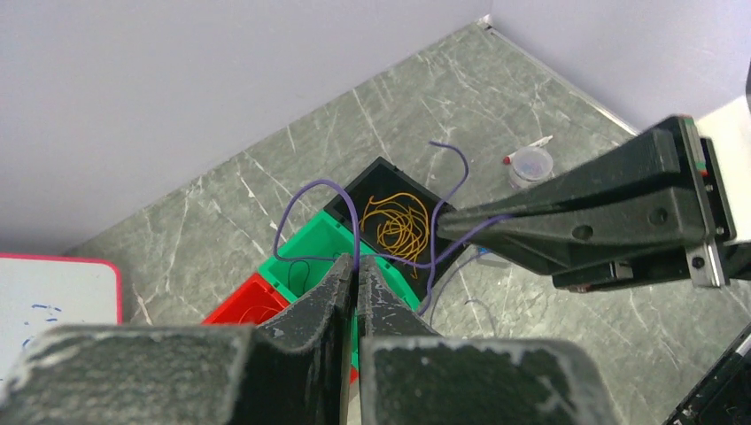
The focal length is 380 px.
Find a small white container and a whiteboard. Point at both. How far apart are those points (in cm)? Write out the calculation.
Small white container: at (530, 168), depth ≈ 59.6 cm
Whiteboard: at (58, 289), depth ≈ 47.9 cm
Difference across the image ≈ 66.6 cm
Depth difference = 59.6 - 47.9 = 11.7 cm
Total distance = √(difference across the image² + depth difference²) = √(66.6² + 11.7²) = 67.6 cm
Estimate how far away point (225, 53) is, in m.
0.55
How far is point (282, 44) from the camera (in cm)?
59.3
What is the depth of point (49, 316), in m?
0.46
